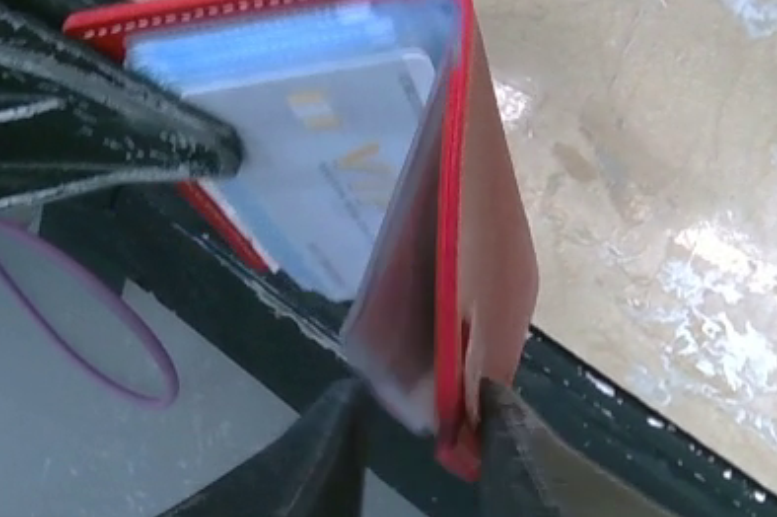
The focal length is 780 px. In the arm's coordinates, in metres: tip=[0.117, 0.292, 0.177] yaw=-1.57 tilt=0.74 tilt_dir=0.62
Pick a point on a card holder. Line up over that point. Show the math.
Card holder: at (446, 287)
Where the gripper would land: (630, 235)
Error right in the picture: about 0.010 m (as if seen from straight overhead; perspective puts the point's pixel left of the landing spot)
Error up in the picture: about 0.026 m (as if seen from straight overhead; perspective puts the point's pixel below the landing spot)
Picture right, in the arm's axes = (cos(yaw), sin(yaw)) = (cos(-1.57), sin(-1.57)) = (0.001, -1.000)
Picture up, in the arm's axes = (-sin(yaw), cos(yaw)) = (1.000, 0.001)
Move = error right * picture right + error up * picture up = 0.010 * (0.001, -1.000) + 0.026 * (1.000, 0.001) = (0.026, -0.010) m
Goal = tip + move = (0.117, 0.292) + (0.026, -0.010) = (0.143, 0.282) m
Distance to move = sqrt(0.026^2 + (-0.010)^2) = 0.028 m
Lined up before the move (within 0.02 m)? 0.028 >= 0.02, so no
